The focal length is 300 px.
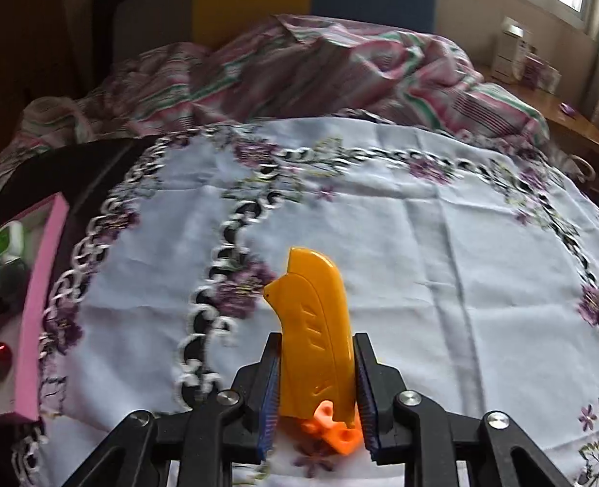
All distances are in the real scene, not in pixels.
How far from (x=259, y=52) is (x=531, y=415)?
2.614 feet

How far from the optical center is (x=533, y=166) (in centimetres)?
39.3

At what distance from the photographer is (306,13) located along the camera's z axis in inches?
27.27

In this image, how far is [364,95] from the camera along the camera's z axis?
471mm

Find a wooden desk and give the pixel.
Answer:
(581,121)

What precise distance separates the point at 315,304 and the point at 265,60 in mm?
629

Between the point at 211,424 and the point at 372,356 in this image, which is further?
the point at 372,356

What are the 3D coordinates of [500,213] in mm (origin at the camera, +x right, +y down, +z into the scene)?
(257, -43, 318)

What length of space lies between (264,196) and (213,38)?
0.78m

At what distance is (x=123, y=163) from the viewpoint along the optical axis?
1.312ft

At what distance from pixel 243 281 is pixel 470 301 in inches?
8.24

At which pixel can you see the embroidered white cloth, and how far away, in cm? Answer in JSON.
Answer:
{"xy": [445, 262], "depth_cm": 27.0}

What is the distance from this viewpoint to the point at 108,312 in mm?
233

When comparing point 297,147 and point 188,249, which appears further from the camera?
point 297,147

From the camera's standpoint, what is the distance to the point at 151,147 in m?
0.42

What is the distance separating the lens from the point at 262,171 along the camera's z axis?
365 mm

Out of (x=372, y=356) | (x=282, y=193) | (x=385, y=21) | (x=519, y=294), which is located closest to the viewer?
(x=372, y=356)

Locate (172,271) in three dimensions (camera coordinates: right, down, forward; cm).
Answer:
(-12.1, 2.5, 26.6)

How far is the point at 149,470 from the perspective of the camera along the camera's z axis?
0.167 ft
